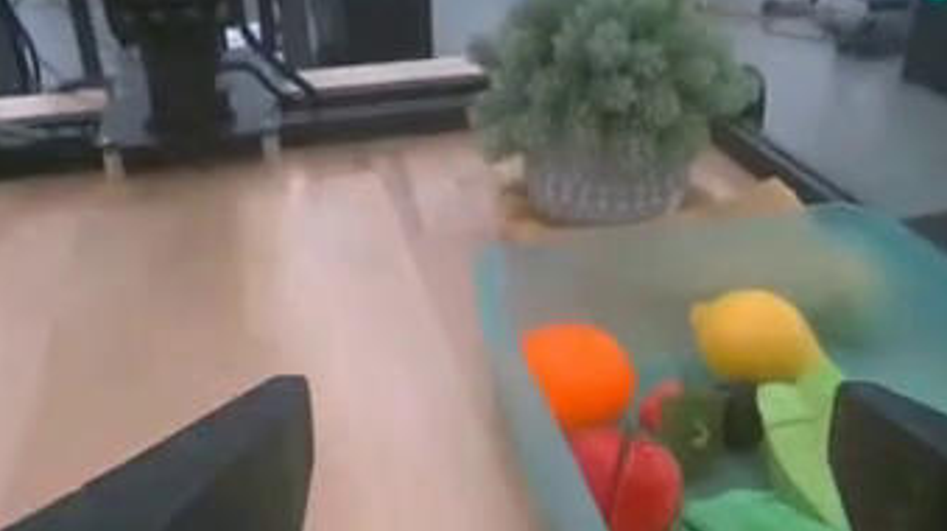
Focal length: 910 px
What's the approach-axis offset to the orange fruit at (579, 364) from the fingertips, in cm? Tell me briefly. 23.3cm.
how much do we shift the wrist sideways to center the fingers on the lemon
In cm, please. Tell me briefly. Maybe 10.4cm right.
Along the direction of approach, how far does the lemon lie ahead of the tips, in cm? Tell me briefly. 25.4cm from the fingertips.
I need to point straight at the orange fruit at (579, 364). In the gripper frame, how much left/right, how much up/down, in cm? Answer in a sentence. It's 2.9cm right and 9.9cm down.
